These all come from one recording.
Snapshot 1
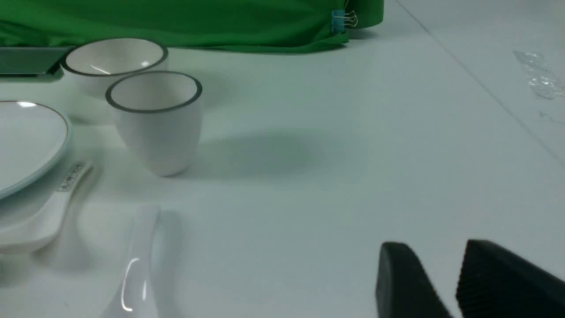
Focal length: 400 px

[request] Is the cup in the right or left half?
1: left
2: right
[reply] 1
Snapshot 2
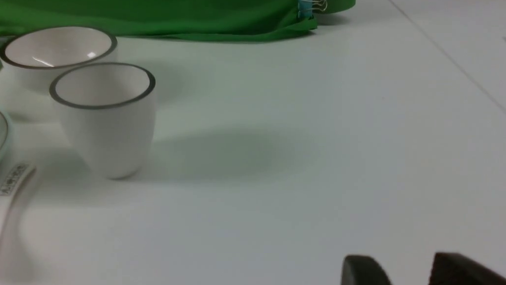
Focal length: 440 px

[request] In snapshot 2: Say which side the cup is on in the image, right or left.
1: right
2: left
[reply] 2
